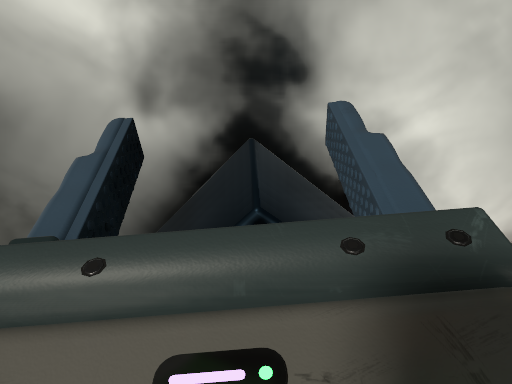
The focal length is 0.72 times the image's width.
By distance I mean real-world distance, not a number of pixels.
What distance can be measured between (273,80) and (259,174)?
0.184ft

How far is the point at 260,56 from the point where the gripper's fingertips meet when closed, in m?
0.04

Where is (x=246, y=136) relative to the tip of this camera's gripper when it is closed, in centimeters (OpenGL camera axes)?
(0.5, 0.2, -2.9)

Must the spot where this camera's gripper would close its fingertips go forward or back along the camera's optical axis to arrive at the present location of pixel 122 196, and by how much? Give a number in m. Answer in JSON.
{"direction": "back", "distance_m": 0.027}

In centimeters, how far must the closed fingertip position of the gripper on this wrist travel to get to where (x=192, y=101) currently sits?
3.1

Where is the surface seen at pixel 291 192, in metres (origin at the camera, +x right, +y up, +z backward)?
(0.014, 0.000, -0.152)

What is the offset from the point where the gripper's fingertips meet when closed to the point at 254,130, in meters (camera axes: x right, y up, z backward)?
(0.009, 0.004, -0.027)

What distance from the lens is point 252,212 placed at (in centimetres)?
12.4

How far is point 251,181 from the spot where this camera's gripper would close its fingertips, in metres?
0.04

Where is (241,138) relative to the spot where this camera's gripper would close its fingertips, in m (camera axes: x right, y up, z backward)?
(0.003, 0.001, -0.029)

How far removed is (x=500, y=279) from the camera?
6.4 cm

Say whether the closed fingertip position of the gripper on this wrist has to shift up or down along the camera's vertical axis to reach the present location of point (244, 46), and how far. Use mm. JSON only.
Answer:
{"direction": "up", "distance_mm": 37}

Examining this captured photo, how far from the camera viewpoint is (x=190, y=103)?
17.8cm

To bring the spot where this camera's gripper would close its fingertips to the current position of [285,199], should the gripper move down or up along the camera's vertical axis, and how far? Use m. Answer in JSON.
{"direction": "down", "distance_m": 0.030}

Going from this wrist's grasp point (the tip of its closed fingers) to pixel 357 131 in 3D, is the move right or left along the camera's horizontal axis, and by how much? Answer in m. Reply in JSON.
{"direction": "right", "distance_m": 0.046}

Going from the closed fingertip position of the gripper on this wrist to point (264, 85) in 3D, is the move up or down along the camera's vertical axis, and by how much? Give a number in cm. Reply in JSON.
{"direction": "up", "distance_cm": 2.3}

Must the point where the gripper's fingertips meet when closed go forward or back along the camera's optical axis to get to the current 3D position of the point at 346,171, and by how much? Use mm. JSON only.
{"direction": "back", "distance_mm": 31}

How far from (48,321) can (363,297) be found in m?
0.06

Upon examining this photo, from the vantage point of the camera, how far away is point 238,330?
0.193 ft

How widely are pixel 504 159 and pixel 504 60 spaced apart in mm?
60
